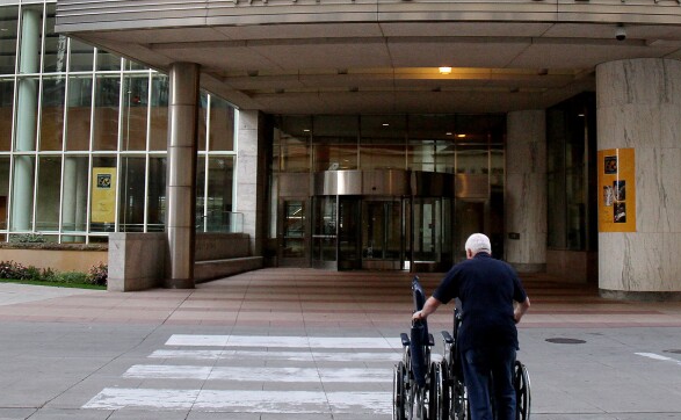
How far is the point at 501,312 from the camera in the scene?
586 centimetres

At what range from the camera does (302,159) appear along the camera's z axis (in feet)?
101

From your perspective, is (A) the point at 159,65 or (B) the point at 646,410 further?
(A) the point at 159,65

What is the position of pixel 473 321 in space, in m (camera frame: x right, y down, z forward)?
(0.96, 0.81, 5.86)

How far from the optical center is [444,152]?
30.7 meters

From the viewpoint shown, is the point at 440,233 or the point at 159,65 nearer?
the point at 159,65

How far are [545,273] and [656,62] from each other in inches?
427

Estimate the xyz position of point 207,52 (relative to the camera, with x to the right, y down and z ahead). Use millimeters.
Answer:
(-3235, -3813, 19019)

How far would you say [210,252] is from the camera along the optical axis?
83.0ft

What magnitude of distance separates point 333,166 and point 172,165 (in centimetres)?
1112

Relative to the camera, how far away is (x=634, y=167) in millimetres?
18610

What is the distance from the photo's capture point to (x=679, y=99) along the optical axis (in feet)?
61.9

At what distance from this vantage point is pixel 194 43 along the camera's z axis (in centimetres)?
1816

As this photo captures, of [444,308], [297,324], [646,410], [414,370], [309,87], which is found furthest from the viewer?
[309,87]

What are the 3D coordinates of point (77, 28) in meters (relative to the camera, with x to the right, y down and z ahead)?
(-5.78, -3.98, 17.04)

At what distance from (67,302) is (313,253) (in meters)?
13.7

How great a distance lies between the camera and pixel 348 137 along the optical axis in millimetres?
30786

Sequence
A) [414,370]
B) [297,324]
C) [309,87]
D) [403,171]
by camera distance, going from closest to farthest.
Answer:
[414,370]
[297,324]
[309,87]
[403,171]

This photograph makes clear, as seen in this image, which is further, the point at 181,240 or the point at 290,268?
the point at 290,268

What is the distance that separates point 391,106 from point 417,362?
2228 cm

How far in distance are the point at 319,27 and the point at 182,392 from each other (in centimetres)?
993

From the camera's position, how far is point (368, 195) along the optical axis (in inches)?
1142

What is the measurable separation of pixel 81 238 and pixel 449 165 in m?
14.5
